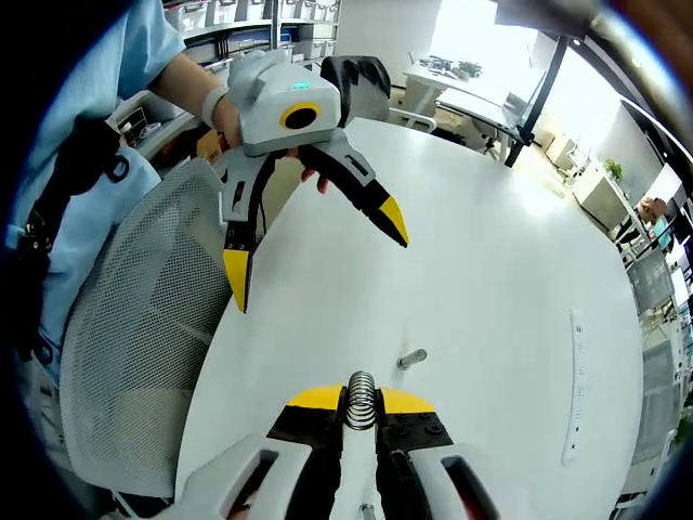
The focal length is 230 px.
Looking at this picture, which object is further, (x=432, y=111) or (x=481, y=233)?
(x=432, y=111)

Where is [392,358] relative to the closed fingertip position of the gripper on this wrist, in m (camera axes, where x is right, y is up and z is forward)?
(0.038, -0.033, 0.123)

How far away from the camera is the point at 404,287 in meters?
0.29

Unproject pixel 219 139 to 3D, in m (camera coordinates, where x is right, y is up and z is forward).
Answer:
(-0.993, 0.989, 1.242)

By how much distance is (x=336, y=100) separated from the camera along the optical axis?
0.406 feet

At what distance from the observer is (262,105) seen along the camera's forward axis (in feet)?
0.34

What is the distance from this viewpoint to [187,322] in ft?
0.80

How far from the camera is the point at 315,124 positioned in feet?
0.45

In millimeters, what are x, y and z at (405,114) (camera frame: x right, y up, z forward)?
(272, 878, 1014)

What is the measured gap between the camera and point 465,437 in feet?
0.67

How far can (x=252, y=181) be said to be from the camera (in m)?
0.15

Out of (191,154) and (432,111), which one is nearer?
(191,154)

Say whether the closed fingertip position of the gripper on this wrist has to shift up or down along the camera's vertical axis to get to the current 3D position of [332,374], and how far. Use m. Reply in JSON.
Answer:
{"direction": "down", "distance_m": 0.047}

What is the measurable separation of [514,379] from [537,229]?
1.156 feet

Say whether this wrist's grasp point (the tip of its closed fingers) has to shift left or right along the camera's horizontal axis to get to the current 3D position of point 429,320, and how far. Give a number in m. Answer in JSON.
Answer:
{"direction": "right", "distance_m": 0.088}

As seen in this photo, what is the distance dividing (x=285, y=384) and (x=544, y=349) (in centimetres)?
38.0

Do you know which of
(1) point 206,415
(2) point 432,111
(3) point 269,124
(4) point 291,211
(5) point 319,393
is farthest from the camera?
(2) point 432,111

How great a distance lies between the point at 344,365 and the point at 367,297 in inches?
3.45

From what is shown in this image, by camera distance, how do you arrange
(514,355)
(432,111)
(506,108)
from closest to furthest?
(514,355), (506,108), (432,111)

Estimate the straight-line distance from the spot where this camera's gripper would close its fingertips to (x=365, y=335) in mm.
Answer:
134

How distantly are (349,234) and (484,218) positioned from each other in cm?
26.6

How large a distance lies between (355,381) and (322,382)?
0.14 metres

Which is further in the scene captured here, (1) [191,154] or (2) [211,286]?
(1) [191,154]

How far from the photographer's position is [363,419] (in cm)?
8.8

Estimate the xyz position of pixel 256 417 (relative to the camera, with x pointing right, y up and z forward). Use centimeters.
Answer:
(-10.9, -15.5, 19.9)

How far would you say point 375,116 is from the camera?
1.06 meters

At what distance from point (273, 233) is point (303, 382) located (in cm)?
20.8
